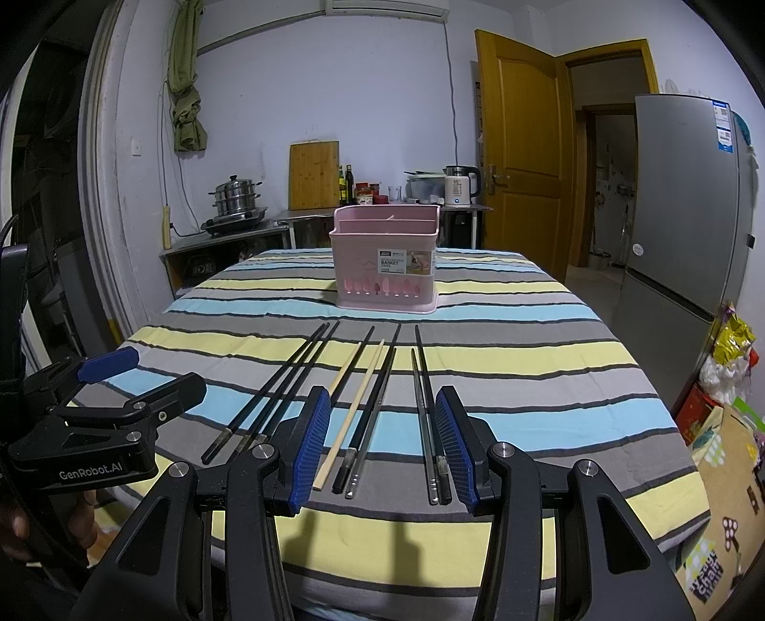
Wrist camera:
Q1. If the wrist rolled 180 degrees so the camera is upside down, would the pale chopstick at (330, 455) show up to the right or left of the kettle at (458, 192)?
A1. Right

Q2. To put a marker next to the kettle on the side farthest from the black chopstick at (232, 428), should it go on the right or left of the kettle in the photo?
A2. Right

Q3. Judging sizes from this photo as if everything were the same distance away, would you overestimate or underestimate the size of the kettle relative to the pale chopstick at (330, 455)?
A3. Underestimate

Q4. Which of the kettle or the thin metal chopstick at (415, 371) leaves more empty space between itself and the top of the image?
A4. The thin metal chopstick

Q5. Would a student be correct in claiming the camera is closer to the kettle than to the black chopstick at (232, 428)?
A5. No

Q6. Does nudging the thin metal chopstick at (415, 371) on its left side, as the camera sees it, move it closer or farther, relative to the black chopstick at (232, 428)?
A6. Farther

